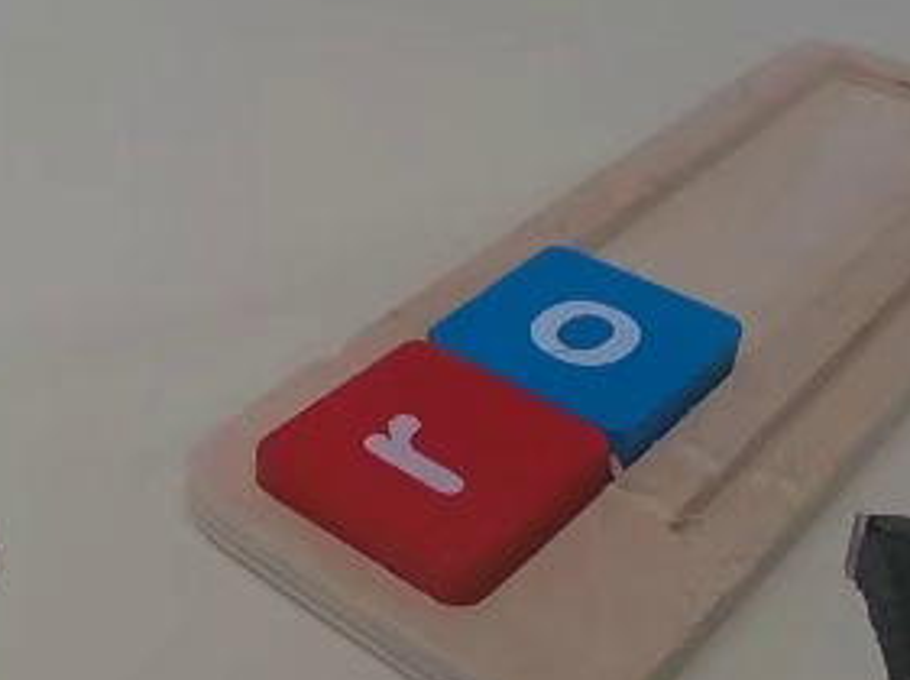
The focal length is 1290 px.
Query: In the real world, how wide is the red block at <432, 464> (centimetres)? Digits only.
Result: 3
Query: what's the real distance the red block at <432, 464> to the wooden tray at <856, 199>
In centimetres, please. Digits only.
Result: 10
